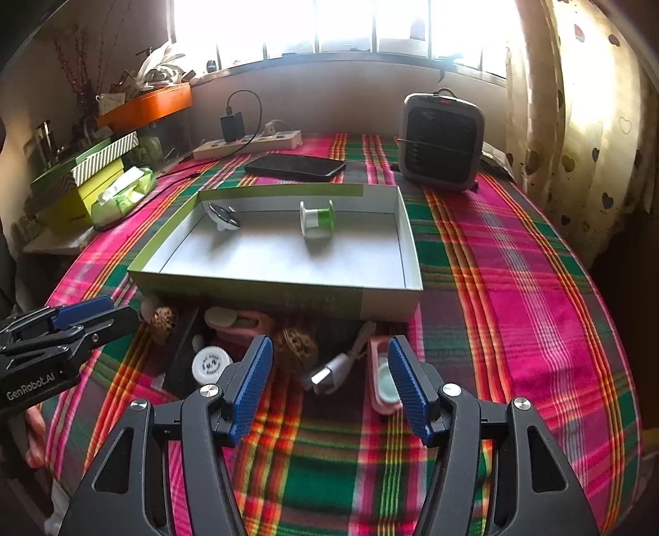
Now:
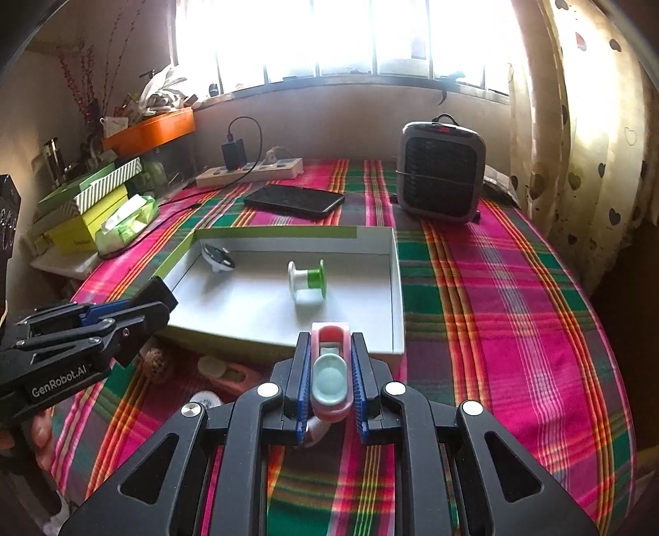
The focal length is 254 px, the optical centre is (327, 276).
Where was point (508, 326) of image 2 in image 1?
[511, 281]
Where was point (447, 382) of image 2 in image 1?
[460, 328]
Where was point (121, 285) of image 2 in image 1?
[120, 252]
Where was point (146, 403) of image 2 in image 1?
[147, 364]
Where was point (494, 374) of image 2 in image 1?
[504, 323]
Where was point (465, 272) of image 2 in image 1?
[468, 232]
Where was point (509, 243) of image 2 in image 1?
[507, 210]
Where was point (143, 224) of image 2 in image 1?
[141, 194]
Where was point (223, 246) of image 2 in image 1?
[228, 205]
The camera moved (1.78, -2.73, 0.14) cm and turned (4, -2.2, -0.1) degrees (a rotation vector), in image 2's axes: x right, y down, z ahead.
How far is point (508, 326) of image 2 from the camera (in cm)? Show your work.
Same point in image 1: (511, 281)
Lens distortion: too large to triangulate
Estimated depth ~ 18.6 cm
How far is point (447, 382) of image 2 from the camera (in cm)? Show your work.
Same point in image 1: (460, 328)
Lens distortion: too large to triangulate
Estimated depth ~ 15.9 cm
